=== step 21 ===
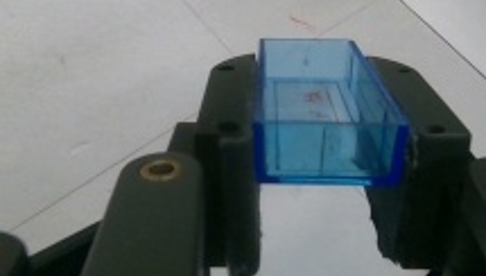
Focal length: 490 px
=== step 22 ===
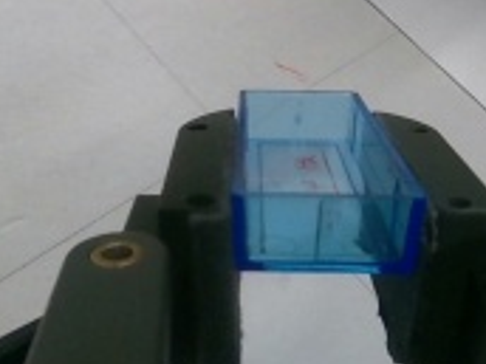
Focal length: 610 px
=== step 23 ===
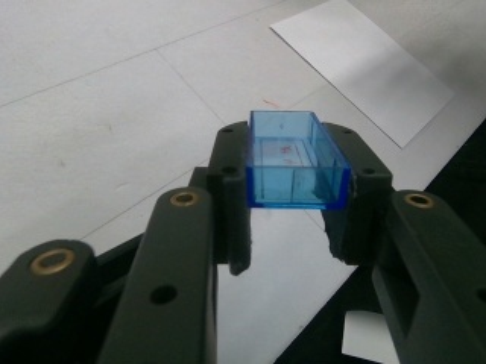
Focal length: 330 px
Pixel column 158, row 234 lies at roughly 6.9 centimeters from the camera.
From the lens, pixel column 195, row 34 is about 25.0 centimeters away.
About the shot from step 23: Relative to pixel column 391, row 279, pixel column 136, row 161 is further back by 11.0 centimeters.
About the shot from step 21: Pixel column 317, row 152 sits 9.1 centimeters from the camera.
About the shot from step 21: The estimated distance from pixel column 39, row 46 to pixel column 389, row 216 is 16.1 centimeters.
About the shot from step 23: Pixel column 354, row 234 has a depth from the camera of 8.9 centimeters.
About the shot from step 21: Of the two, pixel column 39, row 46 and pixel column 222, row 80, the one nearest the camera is pixel column 222, row 80.
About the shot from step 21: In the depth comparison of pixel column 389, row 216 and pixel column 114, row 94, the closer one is pixel column 389, row 216.
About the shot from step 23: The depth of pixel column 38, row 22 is 22.1 centimeters.
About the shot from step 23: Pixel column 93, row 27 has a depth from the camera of 23.0 centimeters.
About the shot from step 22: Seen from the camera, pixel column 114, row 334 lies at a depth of 6.5 centimeters.
